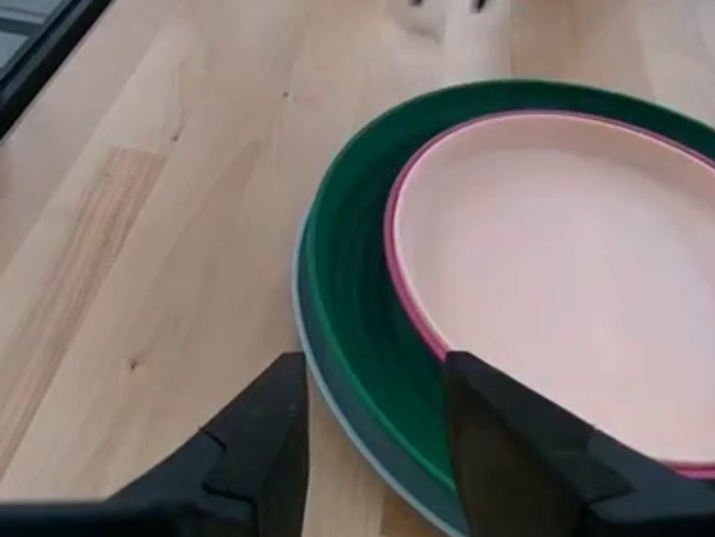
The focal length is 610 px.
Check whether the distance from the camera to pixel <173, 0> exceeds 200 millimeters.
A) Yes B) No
A) Yes
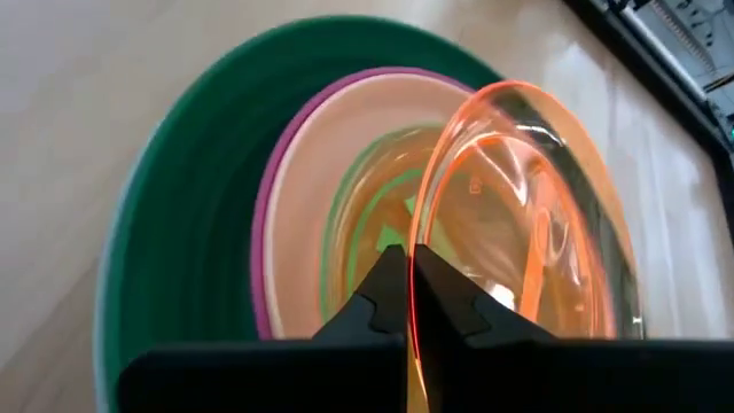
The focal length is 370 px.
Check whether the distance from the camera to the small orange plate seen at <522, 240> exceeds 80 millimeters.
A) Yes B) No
A) Yes
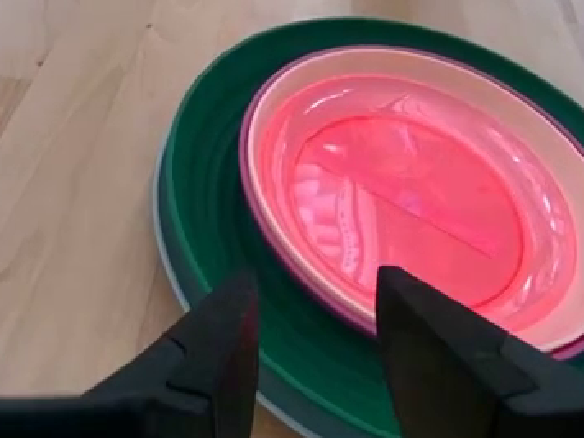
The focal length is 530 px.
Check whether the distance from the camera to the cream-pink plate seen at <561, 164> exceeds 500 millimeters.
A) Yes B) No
B) No
